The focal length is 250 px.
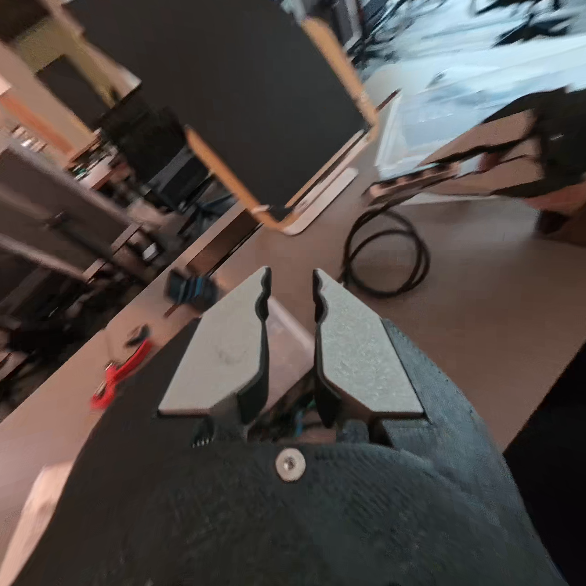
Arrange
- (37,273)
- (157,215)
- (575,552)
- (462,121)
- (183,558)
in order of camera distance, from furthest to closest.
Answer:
(157,215) > (37,273) > (462,121) > (575,552) > (183,558)

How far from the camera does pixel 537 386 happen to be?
266 millimetres

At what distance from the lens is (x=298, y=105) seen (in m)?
0.439

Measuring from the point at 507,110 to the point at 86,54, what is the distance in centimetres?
704.3

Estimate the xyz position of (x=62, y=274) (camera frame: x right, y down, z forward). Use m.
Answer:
(-1.611, -0.129, 1.716)

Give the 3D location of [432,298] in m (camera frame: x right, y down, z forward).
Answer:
(0.204, 0.008, 0.361)

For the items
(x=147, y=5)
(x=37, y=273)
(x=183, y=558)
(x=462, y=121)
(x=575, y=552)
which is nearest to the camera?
(x=183, y=558)

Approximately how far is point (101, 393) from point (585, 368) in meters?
0.826

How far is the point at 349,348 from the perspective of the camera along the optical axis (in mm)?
81

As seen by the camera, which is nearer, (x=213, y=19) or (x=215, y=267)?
(x=213, y=19)

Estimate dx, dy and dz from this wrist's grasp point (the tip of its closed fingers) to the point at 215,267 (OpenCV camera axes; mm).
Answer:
(-196, -50, 468)

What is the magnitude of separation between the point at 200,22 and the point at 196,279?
439mm

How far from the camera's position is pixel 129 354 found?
22.56 inches

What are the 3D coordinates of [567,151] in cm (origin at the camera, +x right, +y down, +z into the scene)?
(25.1, -12.9, 22.5)

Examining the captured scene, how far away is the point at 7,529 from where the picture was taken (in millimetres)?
454

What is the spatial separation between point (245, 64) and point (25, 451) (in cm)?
90.6

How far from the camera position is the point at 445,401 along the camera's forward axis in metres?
0.066

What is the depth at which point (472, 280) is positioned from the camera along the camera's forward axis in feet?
1.154

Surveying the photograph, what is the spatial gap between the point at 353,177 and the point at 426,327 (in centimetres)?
39.8

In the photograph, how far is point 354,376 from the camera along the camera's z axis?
72 mm

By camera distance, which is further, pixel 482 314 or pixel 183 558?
pixel 482 314

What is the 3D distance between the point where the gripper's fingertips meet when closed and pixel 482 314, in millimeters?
306

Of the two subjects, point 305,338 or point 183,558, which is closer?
point 183,558

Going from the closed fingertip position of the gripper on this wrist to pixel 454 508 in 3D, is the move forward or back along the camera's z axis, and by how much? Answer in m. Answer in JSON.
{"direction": "back", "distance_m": 0.108}

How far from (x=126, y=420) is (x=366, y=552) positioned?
58 mm

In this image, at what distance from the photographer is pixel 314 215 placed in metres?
0.561

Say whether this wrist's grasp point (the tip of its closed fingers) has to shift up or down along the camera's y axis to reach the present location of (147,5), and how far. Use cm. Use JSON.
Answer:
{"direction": "up", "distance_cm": 44.7}
